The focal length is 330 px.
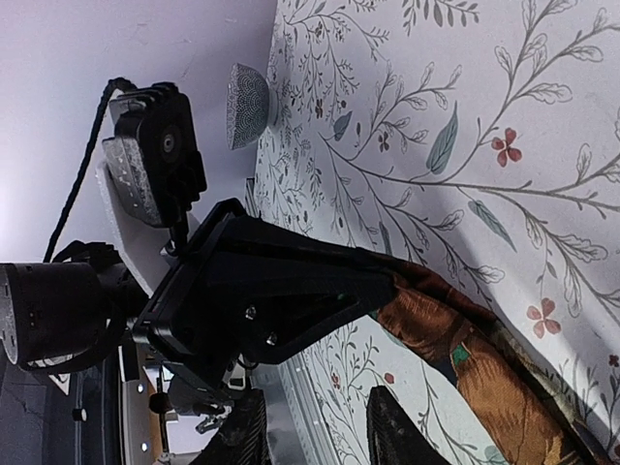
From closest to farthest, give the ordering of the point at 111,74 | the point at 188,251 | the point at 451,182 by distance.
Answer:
the point at 451,182 → the point at 188,251 → the point at 111,74

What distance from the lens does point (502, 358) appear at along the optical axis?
10.3 centimetres

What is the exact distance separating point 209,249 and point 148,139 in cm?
6.2

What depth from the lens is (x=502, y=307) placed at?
0.110m

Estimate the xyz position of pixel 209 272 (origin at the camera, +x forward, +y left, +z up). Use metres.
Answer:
(0.136, 0.043, -0.018)

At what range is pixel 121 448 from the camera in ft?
12.448

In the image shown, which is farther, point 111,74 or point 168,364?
point 111,74

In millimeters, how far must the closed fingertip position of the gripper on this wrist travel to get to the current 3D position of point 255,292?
54

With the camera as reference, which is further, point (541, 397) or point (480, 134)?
point (480, 134)

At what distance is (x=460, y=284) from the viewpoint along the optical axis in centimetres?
13.3

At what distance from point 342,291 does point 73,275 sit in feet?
0.491

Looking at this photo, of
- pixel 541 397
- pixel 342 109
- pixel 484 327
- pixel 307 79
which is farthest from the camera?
pixel 307 79

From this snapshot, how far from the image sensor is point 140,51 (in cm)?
42.4

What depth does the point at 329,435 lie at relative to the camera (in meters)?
0.293

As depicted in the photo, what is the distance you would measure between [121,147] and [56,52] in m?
0.502

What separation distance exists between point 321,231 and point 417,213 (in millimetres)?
134

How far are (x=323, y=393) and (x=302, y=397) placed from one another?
0.079 metres

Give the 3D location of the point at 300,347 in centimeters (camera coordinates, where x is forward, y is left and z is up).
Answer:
(15.5, 0.5, -5.7)

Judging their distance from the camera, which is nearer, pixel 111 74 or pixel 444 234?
pixel 444 234

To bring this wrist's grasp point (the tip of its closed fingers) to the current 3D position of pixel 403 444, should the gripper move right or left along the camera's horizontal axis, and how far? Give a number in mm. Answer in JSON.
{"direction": "right", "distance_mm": 19}

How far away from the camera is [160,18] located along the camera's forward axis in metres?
0.402

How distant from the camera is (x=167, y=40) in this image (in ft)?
1.400

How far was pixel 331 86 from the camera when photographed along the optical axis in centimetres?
24.5

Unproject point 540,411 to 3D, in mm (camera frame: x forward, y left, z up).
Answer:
(83, -79, -62)

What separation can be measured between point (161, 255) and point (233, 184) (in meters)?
0.508

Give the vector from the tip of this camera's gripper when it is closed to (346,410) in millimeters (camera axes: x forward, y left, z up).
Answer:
(159, -28, -101)

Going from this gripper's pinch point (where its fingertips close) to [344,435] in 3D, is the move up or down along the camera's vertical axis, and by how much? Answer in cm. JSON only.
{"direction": "down", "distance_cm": 13.3}
